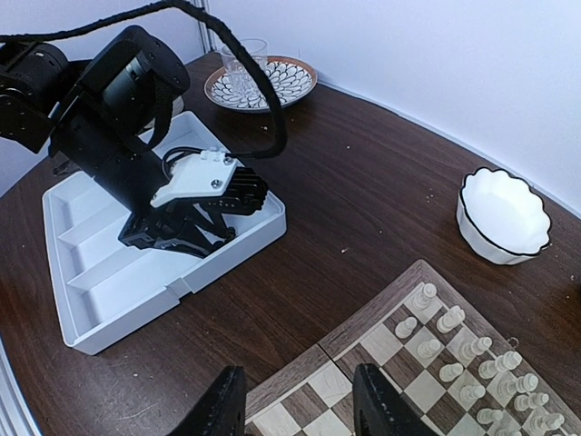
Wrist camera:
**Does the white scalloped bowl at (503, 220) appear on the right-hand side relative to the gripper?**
Yes

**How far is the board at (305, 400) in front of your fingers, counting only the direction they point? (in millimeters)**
~85 millimeters

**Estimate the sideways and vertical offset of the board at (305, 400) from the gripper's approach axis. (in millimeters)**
Right by 7 millimeters / down by 148 millimeters

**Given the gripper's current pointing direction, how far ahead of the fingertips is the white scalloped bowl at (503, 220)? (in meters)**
~0.260 meters

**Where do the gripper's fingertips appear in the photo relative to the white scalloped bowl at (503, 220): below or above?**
Below

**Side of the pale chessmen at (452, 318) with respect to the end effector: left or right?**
Right

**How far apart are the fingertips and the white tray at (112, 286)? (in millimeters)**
~318 millimeters

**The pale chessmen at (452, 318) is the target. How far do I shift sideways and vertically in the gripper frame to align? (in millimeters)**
Right by 136 millimeters / down by 91 millimeters

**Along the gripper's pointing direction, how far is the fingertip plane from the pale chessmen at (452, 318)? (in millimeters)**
~119 millimeters

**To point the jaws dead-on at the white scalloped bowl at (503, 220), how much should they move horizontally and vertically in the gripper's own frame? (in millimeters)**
Right by 281 millimeters / down by 61 millimeters

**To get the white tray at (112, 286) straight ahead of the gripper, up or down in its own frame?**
Down

